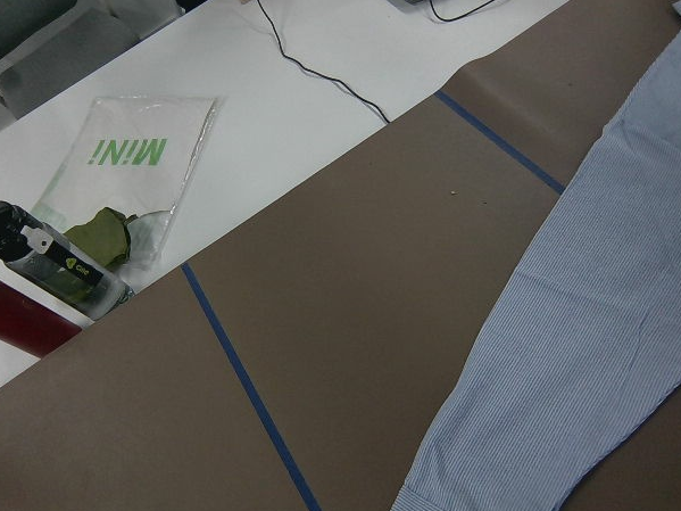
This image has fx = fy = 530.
1. Is pixel (450, 469) nearer the camera than pixel (446, 240), or is it the reverse?
[A] pixel (446, 240)
[B] pixel (450, 469)
[B] pixel (450, 469)
2. Which is nearer to the camera, would you say: pixel (27, 156) or pixel (445, 372)?
[A] pixel (445, 372)
[B] pixel (27, 156)
[A] pixel (445, 372)
3. Depth of pixel (126, 453) from the viewer?
[A] 56 centimeters
[B] 199 centimeters
[C] 105 centimeters
[D] 376 centimeters
[A] 56 centimeters
4. How far is pixel (446, 240) located from pixel (450, 469)?
[A] 114 centimeters
[B] 24 centimeters
[C] 52 centimeters
[D] 248 centimeters
[B] 24 centimeters
5. Let me check the distance from pixel (207, 386) to pixel (27, 156).
[A] 73 centimeters
[B] 39 centimeters
[A] 73 centimeters
